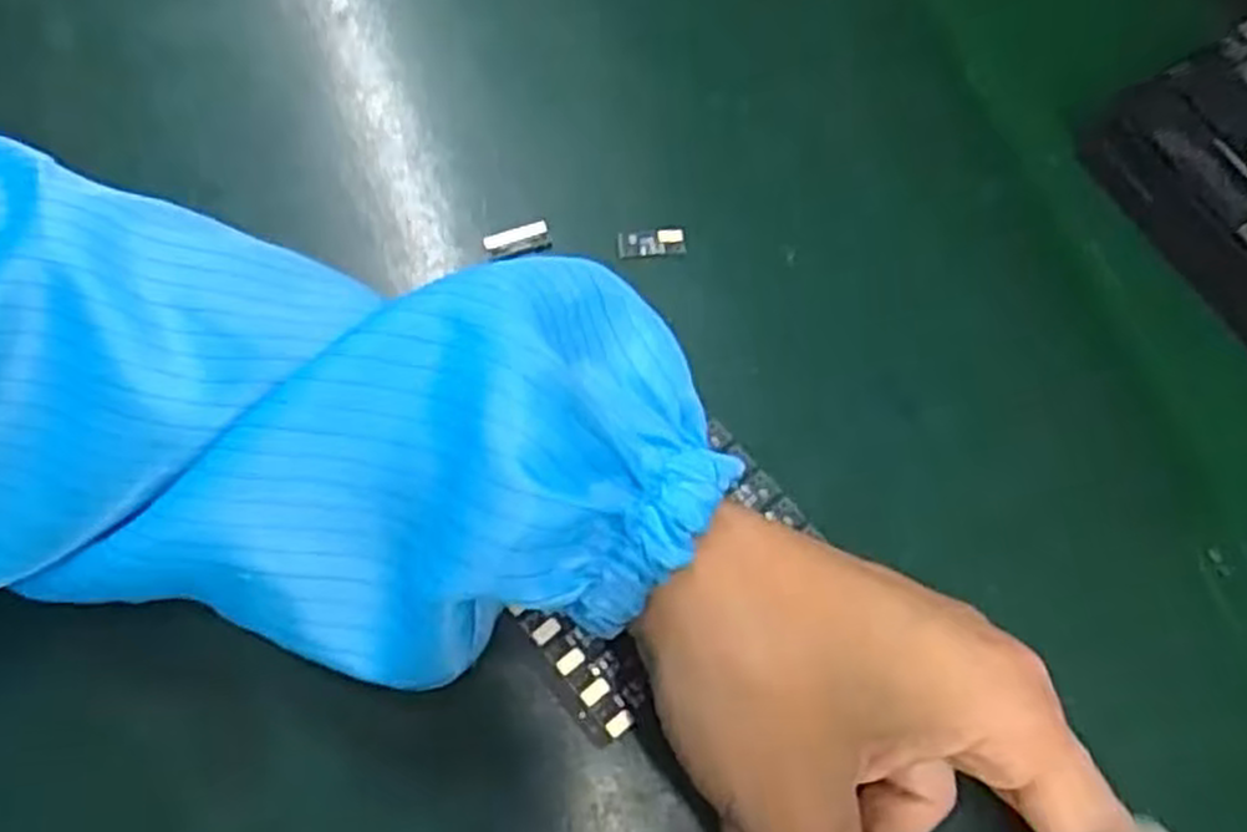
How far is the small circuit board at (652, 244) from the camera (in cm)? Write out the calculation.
Opposite edges: (617, 248), (686, 240)
Physical size ≈ 2.1 cm
Size in the image = √((686 - 617)² + (248 - 240)²) = 69 px
Focal length ≈ 950 px
Depth = focal length × physical size / size in the image = 950 × 2.1 / 69 = 28.9 cm
